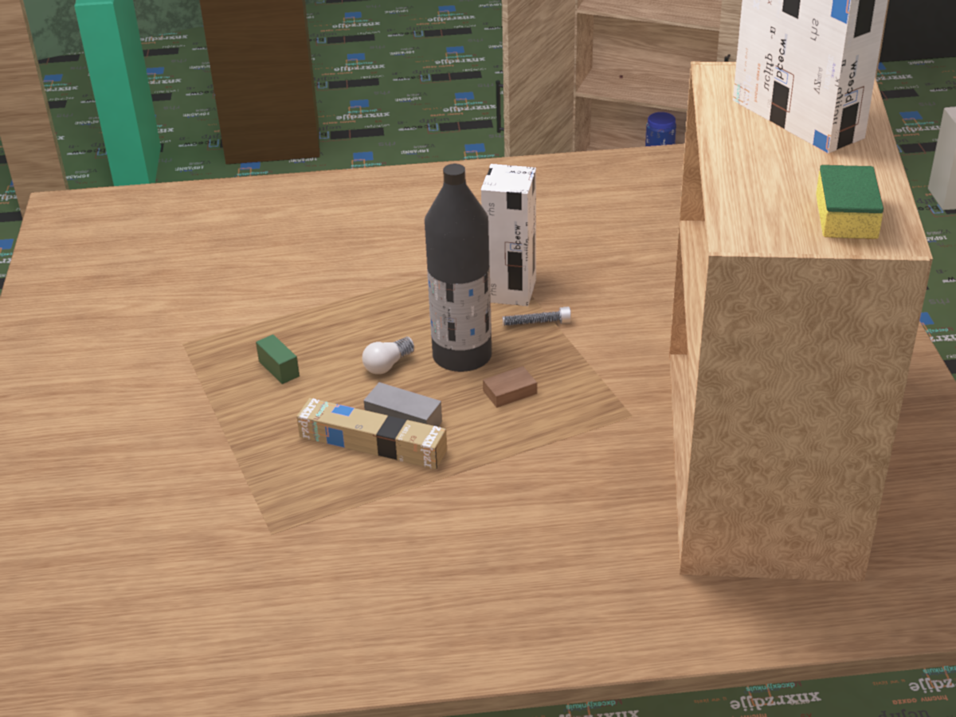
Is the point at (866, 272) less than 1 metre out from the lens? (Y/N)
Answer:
N
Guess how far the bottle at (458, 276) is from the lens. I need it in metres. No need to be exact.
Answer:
1.9
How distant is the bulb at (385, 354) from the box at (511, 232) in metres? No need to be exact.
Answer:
0.3
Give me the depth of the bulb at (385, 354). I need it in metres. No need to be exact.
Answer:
2.0
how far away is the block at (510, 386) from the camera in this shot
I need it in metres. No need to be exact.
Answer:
1.9
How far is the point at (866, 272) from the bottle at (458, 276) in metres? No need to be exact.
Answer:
0.7
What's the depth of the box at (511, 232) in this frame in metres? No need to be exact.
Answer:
2.0
